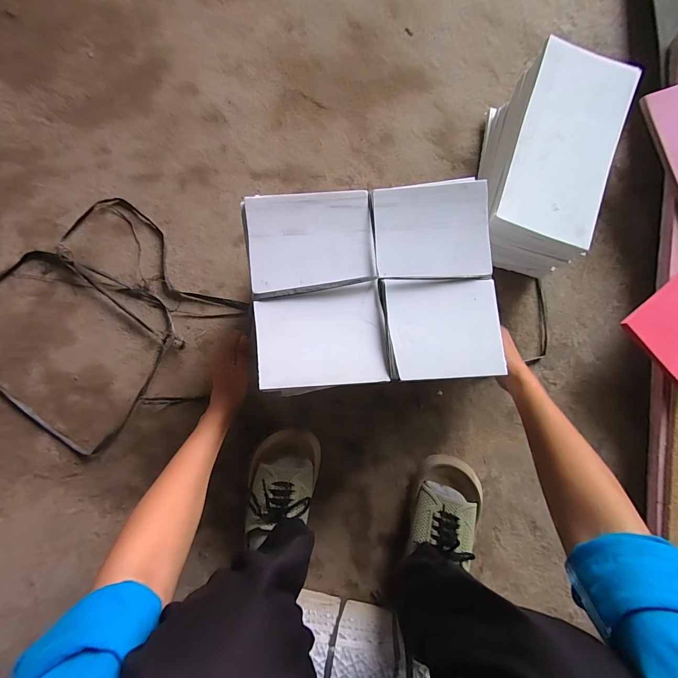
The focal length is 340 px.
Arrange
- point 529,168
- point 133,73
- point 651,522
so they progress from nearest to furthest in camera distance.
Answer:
point 529,168 < point 651,522 < point 133,73

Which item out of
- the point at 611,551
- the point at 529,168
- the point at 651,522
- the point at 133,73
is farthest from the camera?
the point at 133,73

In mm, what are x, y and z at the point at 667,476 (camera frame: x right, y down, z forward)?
(494, 207, 507)

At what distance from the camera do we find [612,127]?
18.12 inches

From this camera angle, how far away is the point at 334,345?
15.17 inches

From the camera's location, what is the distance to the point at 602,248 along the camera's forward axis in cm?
60.0

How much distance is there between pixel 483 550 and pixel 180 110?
3.013 ft

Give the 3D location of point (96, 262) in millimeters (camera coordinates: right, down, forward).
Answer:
(-414, -131, 575)

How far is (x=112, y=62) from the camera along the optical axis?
60.5 cm

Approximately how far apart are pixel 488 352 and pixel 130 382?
55.0 cm

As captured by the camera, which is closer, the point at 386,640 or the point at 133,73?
the point at 386,640

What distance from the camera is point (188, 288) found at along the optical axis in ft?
1.893

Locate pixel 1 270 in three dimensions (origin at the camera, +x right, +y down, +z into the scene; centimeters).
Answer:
(-57.1, -11.6, 57.0)

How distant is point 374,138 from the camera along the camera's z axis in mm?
605

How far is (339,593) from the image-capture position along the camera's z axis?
0.535 m

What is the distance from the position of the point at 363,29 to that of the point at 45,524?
3.332ft

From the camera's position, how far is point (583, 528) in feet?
0.937

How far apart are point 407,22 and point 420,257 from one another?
1.801 feet

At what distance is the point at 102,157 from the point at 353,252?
1.713 feet

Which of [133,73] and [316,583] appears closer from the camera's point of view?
[316,583]

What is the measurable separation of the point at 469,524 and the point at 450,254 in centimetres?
38.9

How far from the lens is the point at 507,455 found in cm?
56.5

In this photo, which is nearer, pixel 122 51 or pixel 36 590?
pixel 36 590
